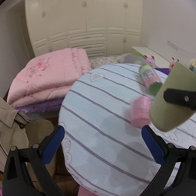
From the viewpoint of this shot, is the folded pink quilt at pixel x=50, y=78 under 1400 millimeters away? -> Yes
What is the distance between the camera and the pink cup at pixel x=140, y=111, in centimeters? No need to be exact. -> 21 centimeters
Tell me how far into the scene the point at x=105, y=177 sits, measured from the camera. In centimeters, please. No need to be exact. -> 15 centimeters
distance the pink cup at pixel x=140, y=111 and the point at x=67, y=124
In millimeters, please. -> 202 millimeters
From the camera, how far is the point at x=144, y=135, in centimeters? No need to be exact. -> 10 centimeters
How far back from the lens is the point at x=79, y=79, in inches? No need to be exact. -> 16 inches
